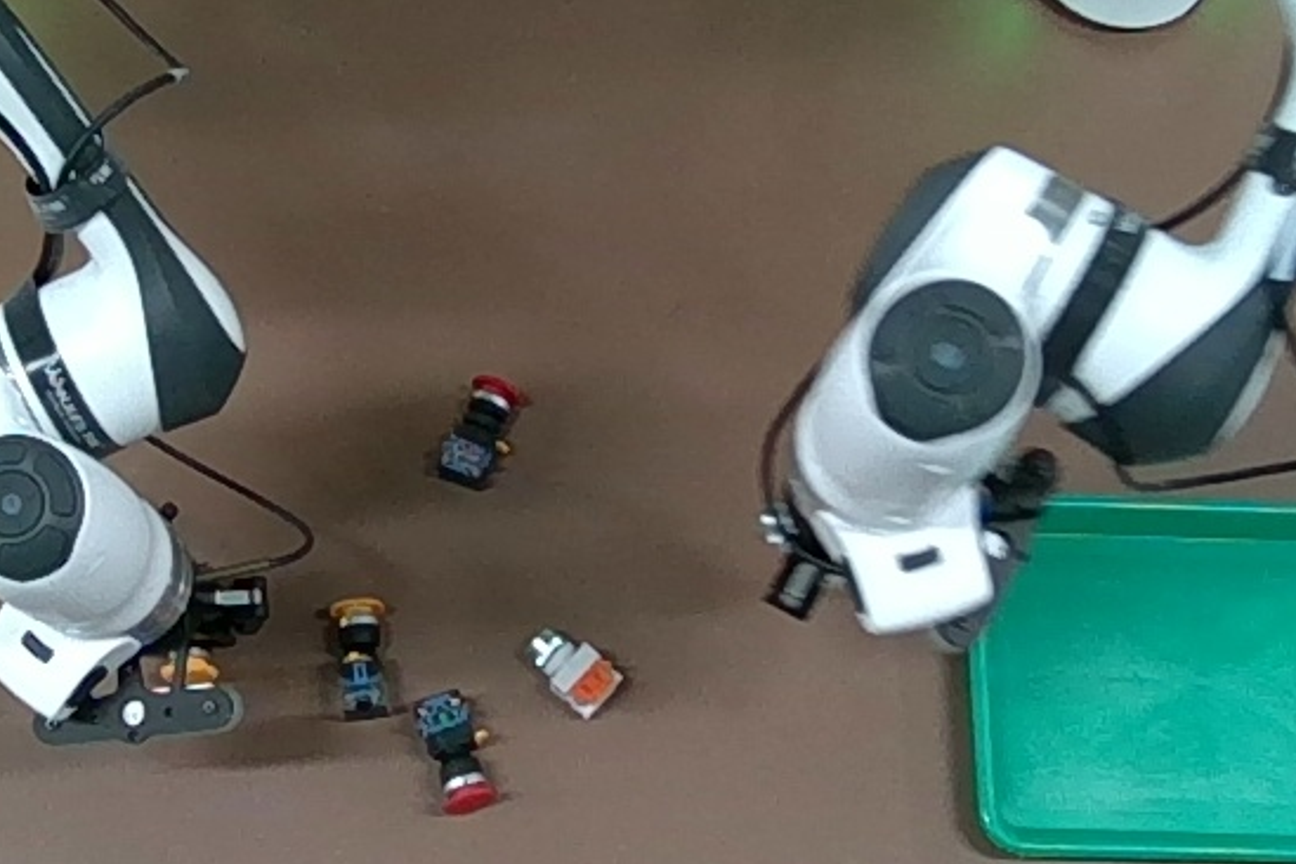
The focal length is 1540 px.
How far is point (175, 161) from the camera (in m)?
1.24
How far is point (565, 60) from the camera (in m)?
1.25
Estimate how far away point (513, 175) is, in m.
1.23
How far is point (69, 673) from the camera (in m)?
0.87
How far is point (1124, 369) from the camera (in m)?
0.68
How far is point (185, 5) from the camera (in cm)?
128.8
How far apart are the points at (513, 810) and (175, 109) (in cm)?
63.0
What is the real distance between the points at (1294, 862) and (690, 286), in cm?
57.9
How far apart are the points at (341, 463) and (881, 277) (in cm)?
53.0
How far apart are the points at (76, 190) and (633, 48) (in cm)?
63.4
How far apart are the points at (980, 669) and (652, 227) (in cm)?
41.7
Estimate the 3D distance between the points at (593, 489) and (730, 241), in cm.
23.5
